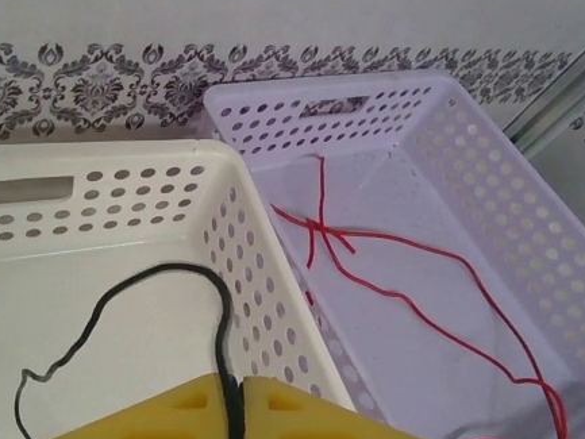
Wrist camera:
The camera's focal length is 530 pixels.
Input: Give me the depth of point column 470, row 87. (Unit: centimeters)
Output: roughly 53cm
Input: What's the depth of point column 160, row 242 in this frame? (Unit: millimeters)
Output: roughly 340mm
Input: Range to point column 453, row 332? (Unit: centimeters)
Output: roughly 41cm
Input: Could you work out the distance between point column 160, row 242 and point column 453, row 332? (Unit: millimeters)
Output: roughly 229mm
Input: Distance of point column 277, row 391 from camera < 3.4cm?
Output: no
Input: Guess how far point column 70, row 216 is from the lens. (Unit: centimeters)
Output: roughly 29cm
